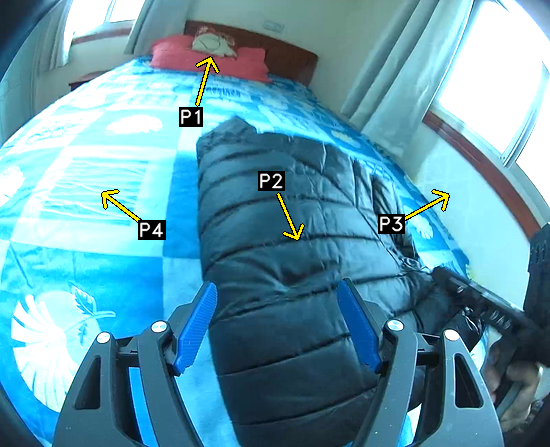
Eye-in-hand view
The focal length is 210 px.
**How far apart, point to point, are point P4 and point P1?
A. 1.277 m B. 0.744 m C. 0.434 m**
A. 1.277 m

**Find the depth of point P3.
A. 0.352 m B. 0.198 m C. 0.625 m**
C. 0.625 m

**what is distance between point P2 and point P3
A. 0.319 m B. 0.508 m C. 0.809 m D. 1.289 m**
C. 0.809 m

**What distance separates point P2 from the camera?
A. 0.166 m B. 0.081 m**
A. 0.166 m

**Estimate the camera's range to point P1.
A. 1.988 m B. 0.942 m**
B. 0.942 m

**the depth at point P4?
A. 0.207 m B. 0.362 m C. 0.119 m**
A. 0.207 m

